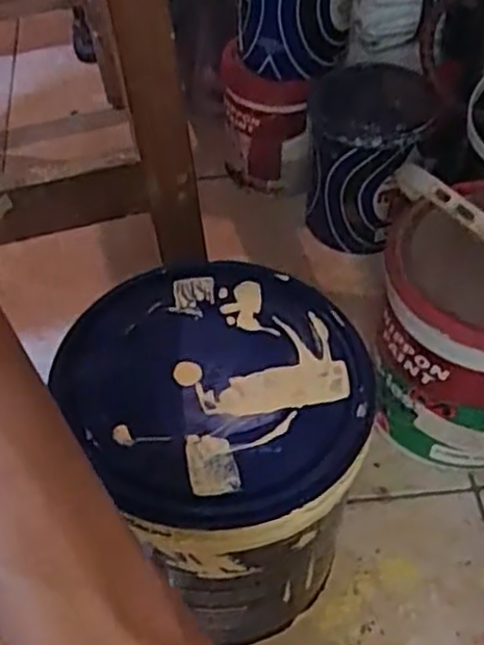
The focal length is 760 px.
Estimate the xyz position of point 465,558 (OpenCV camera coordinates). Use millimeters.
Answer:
(163, 173, 553)

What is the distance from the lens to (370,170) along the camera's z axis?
0.66 meters

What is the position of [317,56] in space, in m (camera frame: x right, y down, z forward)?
(0.064, -0.227, 0.679)

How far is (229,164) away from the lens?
2.592 ft

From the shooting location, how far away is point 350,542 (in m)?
0.56

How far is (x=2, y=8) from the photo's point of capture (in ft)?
2.55

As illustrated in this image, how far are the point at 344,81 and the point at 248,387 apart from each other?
380 millimetres

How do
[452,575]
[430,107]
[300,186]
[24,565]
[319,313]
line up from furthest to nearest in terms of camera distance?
[300,186], [430,107], [452,575], [319,313], [24,565]

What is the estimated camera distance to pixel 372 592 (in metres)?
0.53

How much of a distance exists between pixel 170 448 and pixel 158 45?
0.914 ft

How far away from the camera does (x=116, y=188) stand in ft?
1.89

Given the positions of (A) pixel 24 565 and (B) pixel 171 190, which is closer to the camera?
(A) pixel 24 565

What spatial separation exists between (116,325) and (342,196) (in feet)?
1.08

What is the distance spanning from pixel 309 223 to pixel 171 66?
0.874 ft

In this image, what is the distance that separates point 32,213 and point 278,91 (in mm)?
266

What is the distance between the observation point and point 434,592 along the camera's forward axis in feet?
1.76

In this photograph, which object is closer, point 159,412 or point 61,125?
point 159,412

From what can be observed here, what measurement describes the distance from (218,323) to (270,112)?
342 mm

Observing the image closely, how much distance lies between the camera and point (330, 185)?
70.1 cm

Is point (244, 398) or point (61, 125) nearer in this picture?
point (244, 398)

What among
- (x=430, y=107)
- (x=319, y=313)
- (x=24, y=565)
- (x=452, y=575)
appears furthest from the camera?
(x=430, y=107)

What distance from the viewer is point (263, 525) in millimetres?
369

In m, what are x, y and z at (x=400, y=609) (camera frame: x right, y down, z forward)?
(0.112, 0.202, 0.529)
